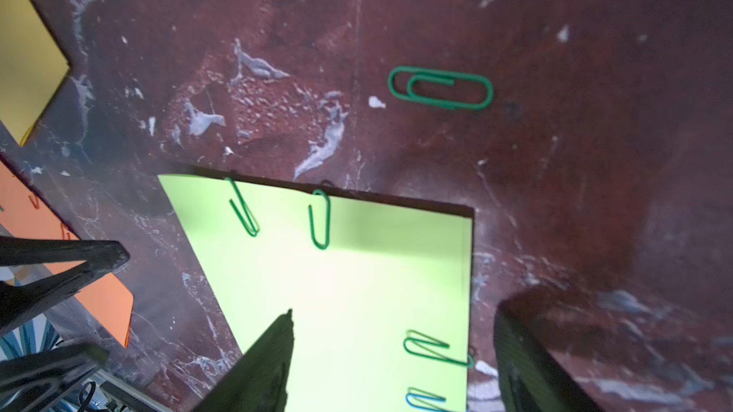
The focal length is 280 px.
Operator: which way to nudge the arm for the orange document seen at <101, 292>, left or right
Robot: left
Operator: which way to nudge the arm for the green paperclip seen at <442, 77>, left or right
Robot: right
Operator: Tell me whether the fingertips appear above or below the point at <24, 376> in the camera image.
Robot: above
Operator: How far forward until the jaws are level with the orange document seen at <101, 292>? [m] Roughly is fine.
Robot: 0.14 meters
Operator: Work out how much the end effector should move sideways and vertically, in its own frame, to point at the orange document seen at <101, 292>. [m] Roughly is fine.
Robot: 0.30 meters left and 0.14 meters down
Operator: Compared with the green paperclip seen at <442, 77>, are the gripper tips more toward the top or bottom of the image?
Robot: bottom
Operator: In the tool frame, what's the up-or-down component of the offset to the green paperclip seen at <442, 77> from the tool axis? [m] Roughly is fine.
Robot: 0.07 meters up
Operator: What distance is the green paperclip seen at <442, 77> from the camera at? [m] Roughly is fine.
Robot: 0.07 meters
